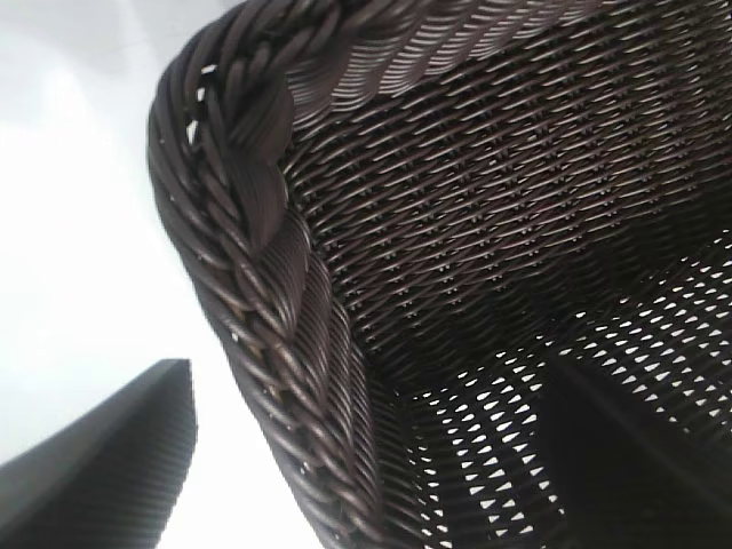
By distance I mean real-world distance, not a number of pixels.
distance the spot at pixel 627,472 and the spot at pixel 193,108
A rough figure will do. Close to 10 cm.
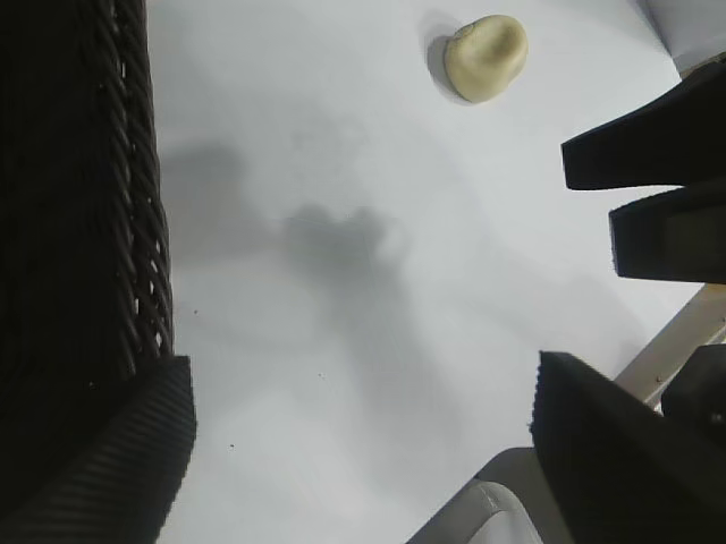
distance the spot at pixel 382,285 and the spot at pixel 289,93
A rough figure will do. Close to 13 cm.
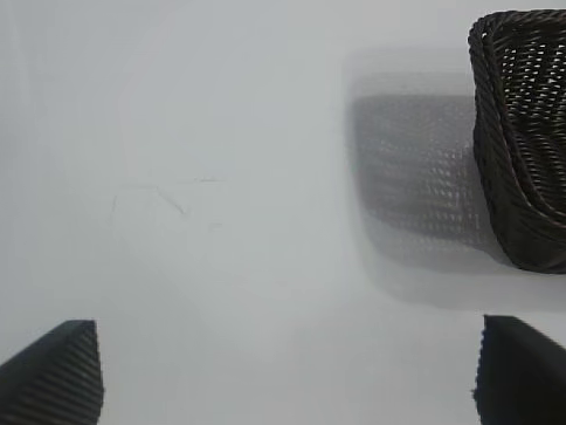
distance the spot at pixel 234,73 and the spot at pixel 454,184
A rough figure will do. Close to 22 cm.
